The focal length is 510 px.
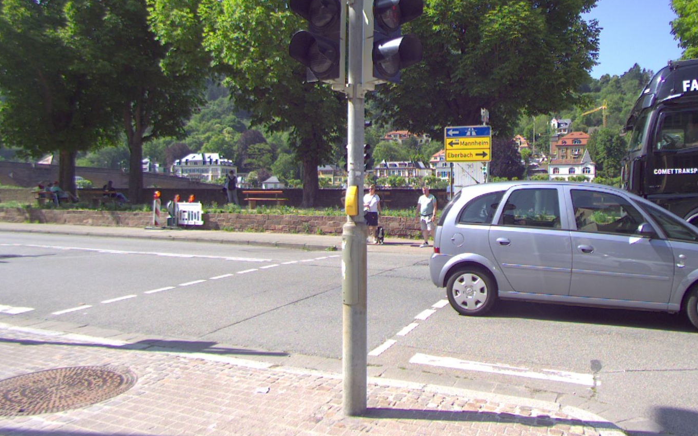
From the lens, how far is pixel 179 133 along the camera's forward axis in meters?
31.7

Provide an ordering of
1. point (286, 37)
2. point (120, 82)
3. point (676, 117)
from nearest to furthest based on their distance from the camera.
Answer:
point (286, 37) → point (676, 117) → point (120, 82)

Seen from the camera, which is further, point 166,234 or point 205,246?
point 166,234

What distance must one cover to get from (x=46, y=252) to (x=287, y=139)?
13.4m

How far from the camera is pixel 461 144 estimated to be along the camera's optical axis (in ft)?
52.8

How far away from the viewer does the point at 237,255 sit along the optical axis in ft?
38.3

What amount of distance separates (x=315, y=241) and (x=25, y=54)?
19.8 m

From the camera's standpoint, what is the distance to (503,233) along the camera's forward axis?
19.4 feet

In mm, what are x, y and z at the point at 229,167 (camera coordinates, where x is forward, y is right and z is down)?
(26266, -5989, -2480)

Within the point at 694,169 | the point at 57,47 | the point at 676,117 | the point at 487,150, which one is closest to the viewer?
the point at 694,169

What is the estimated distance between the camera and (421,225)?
20.7 feet

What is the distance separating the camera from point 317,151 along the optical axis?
80.7ft

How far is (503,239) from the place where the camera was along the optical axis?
589 cm

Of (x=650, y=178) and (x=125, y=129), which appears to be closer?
(x=650, y=178)

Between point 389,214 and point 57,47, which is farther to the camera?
point 57,47

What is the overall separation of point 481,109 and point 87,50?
18793 millimetres

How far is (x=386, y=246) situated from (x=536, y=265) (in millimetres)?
1874

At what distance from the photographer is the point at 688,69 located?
8432 millimetres

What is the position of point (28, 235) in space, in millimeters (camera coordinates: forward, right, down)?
(16941, -10028, 510)

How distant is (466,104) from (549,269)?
684 inches

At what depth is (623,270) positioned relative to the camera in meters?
5.41

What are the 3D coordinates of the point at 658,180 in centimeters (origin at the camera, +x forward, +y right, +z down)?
(870, 556, -65)

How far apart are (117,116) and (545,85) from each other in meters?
27.1
